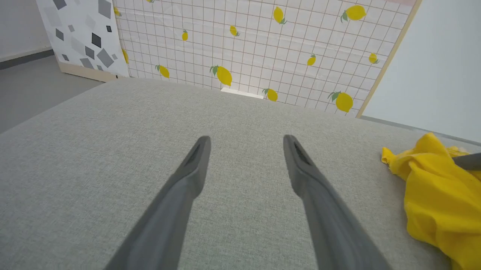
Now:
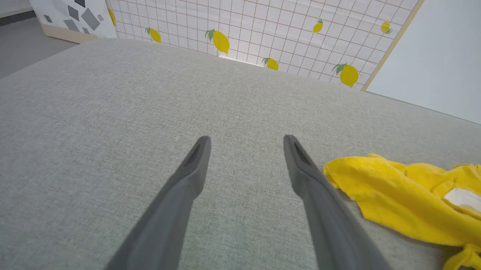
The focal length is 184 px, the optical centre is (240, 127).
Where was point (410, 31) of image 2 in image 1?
[396, 60]
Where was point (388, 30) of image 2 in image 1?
[376, 61]
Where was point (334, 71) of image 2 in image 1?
[329, 98]
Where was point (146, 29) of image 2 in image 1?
[156, 66]
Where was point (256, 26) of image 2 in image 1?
[256, 62]
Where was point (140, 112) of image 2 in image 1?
[164, 143]
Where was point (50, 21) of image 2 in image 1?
[67, 59]
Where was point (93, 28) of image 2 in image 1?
[107, 66]
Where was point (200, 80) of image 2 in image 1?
[212, 113]
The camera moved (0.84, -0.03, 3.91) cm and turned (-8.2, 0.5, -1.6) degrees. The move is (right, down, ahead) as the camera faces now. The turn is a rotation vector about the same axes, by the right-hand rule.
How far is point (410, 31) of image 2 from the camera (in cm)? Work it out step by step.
Same point in image 1: (396, 60)
Lens distortion: too large to triangulate
Depth ≈ 76.6 cm
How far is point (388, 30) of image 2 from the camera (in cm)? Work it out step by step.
Same point in image 1: (376, 61)
Lens distortion: too large to triangulate
Depth ≈ 64.9 cm
